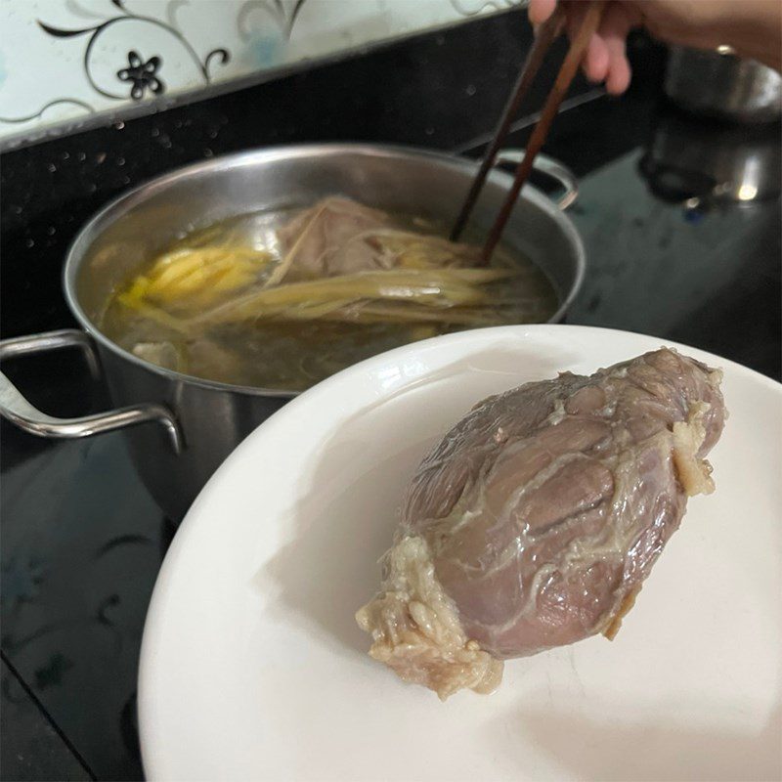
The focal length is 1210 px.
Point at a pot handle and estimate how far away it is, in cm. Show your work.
Position in the image: (547, 170)
Endpoints: (500, 150), (578, 192)
Size in the image = √((578 − 500)² + (192 − 150)²) = 89 px
True size ≈ 4.5 cm
Distance from the camera = focal length × true size / size in the image = 1210 × 4.5 / 89 = 61.2 cm
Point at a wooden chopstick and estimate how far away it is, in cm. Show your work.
Position in the image: (510, 111)
Endpoints: (452, 240), (559, 6)
Size in the image = √((559 − 452)² + (240 − 6)²) = 257 px
True size ≈ 12.5 cm
Distance from the camera = focal length × true size / size in the image = 1210 × 12.5 / 257 = 58.9 cm
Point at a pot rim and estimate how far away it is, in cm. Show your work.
Position in the image: (246, 161)
Endpoints: (63, 267), (543, 196)
Size in the image = √((543 − 63)² + (267 − 196)²) = 485 px
True size ≈ 23.3 cm
Distance from the camera = focal length × true size / size in the image = 1210 × 23.3 / 485 = 58.1 cm
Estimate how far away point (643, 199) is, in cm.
77.9
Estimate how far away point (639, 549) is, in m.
0.40
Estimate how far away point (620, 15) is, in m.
0.68
